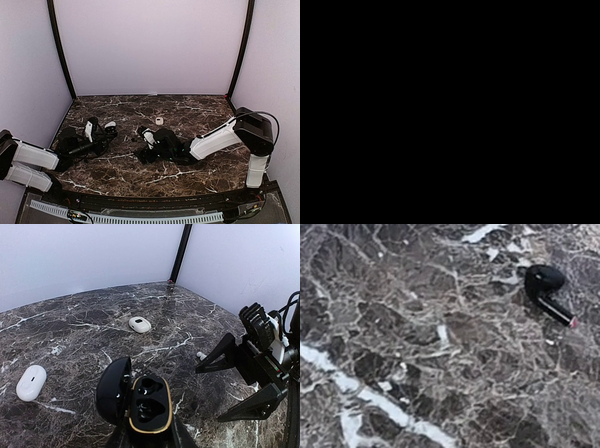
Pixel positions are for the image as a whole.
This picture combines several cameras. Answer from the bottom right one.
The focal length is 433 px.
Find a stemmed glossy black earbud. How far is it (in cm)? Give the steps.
Position in the image: (546, 288)
Edges: (541, 264), (551, 316)
Span in pixels = sqrt((551 - 541)^2 + (316 - 264)^2) = 53 px
Real span: about 2.3 cm
Distance = focal length * real span / span in pixels = 433 * 2.3 / 53 = 18.8 cm
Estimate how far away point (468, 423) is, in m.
0.162
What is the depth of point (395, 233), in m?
0.219
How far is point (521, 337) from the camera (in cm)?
18.1
